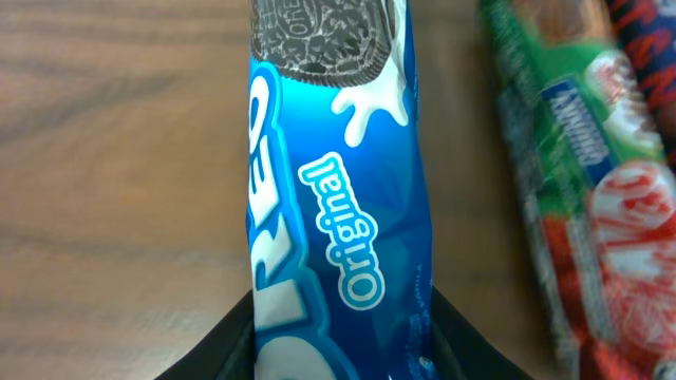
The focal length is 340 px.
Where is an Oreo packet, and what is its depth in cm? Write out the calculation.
Pixel: (339, 225)
Edge pixels: (248, 193), (424, 186)
Apparent size = sqrt((424 - 248)**2 + (193 - 186)**2) = 176 px
Actual size ~ 3.9 cm
Distance from the camera = focal length * actual size / apparent size = 340 * 3.9 / 176 = 7.5 cm
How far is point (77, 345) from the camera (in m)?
0.105
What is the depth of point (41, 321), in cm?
10.6
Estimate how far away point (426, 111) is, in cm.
11.3
